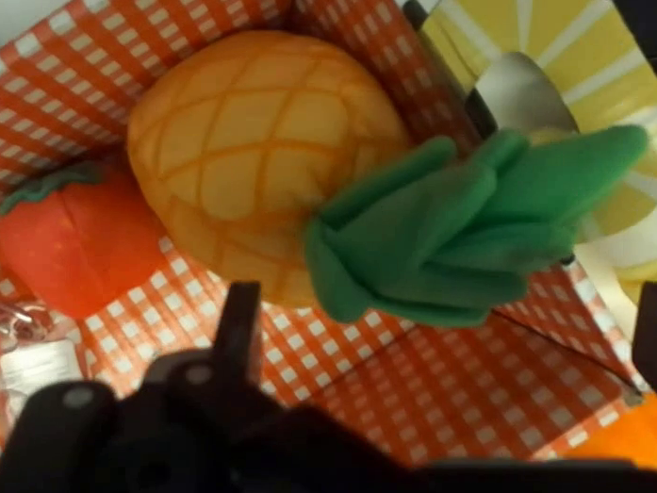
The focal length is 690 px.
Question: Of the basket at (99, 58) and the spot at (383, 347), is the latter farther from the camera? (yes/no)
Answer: yes

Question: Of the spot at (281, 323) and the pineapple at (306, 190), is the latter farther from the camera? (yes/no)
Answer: no

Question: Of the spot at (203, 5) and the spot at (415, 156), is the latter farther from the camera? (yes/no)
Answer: no

